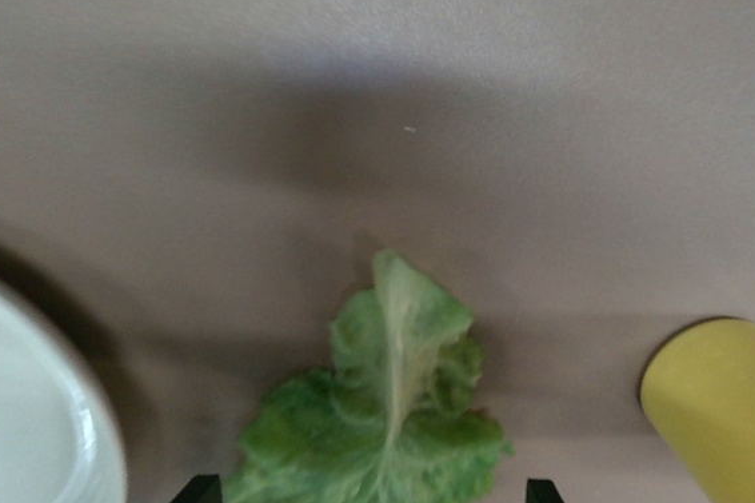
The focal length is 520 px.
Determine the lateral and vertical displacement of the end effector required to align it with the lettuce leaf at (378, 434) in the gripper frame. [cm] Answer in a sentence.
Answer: The horizontal and vertical correction to target the lettuce leaf at (378, 434) is 0.3 cm left and 0.1 cm up.
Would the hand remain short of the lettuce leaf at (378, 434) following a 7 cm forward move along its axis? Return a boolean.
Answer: False
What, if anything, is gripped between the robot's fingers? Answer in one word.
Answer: Nothing
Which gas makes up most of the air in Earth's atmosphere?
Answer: Nitrogen makes up most of Earth's atmosphere.
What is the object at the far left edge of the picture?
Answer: It is a round, white object with a rim, like a plate or bowl.
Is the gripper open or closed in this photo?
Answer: It is open.
